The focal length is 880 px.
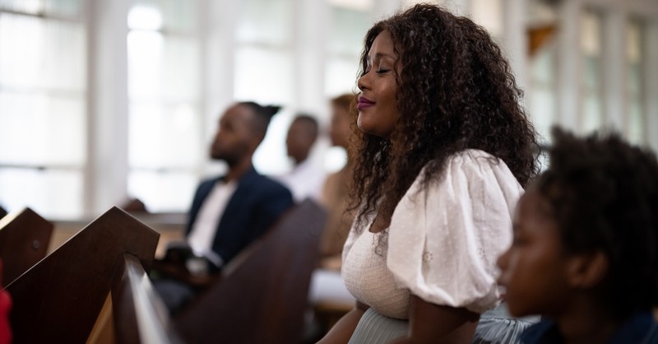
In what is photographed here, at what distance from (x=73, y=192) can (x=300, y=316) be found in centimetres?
591

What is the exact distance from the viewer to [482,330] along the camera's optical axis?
1928 millimetres

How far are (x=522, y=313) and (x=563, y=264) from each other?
0.33ft

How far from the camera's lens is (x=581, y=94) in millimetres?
12430

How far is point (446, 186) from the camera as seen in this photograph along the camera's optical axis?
5.65ft

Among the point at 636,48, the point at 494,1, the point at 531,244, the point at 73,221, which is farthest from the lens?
the point at 636,48

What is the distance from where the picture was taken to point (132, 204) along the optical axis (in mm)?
6090

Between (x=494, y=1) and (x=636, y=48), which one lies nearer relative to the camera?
(x=494, y=1)

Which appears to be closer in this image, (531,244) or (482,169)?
(531,244)

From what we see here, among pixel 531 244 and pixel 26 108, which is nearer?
pixel 531 244

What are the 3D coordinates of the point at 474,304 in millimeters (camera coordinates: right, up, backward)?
(279, -254, -1687)

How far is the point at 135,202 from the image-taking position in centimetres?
611

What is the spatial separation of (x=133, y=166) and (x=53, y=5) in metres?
1.51

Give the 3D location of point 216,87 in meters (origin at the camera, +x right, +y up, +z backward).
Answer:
(-1.03, 0.77, -8.07)

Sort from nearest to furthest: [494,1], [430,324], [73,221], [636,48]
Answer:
1. [430,324]
2. [73,221]
3. [494,1]
4. [636,48]

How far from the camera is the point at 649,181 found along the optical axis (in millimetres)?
1108

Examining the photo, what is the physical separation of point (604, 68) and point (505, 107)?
11722 millimetres

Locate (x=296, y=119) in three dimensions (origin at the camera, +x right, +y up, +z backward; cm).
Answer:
(-26, 41, -700)

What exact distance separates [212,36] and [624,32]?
284 inches

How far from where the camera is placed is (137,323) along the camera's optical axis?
45.1 inches

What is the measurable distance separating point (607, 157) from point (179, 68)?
23.7ft

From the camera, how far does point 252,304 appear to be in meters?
1.75

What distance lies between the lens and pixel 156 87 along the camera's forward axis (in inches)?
310
